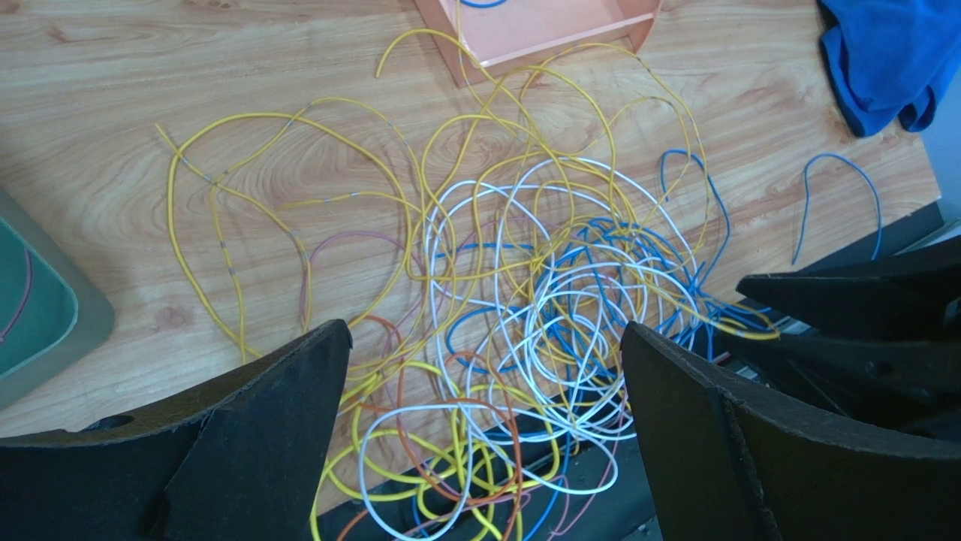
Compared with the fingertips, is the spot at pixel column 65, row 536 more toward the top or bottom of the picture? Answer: bottom
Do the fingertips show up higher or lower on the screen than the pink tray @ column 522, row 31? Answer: lower
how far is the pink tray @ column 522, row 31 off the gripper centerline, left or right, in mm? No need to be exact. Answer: right: 22 mm
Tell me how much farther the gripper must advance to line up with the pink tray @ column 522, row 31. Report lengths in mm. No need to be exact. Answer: 263 mm
